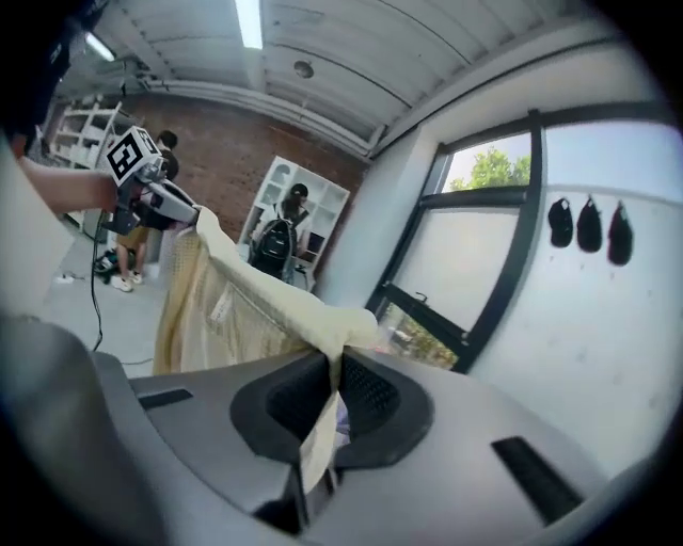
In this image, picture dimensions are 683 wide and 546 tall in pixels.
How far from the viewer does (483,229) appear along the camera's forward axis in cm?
73.9

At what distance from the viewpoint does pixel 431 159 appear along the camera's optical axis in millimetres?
1225

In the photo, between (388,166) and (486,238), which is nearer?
(486,238)

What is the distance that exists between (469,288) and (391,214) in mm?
825

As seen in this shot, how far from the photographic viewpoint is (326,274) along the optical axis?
2.057 metres

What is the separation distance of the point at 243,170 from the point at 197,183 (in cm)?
70.5

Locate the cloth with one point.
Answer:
[256,303]

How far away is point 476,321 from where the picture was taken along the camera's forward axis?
1.967ft

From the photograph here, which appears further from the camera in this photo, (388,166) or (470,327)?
(388,166)

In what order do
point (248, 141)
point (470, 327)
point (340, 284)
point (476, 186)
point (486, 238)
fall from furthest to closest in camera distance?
point (248, 141)
point (340, 284)
point (476, 186)
point (486, 238)
point (470, 327)

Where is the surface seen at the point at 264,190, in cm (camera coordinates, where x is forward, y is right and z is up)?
(168.4, -86.3, 92.1)

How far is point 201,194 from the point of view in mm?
1714

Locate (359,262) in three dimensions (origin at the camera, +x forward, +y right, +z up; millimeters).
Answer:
(1349, 179, 50)

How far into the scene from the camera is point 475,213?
81.9 centimetres

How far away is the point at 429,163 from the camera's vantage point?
4.038ft

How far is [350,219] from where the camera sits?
2038 millimetres

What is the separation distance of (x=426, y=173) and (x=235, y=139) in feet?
8.046

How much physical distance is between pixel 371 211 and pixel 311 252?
3.039ft
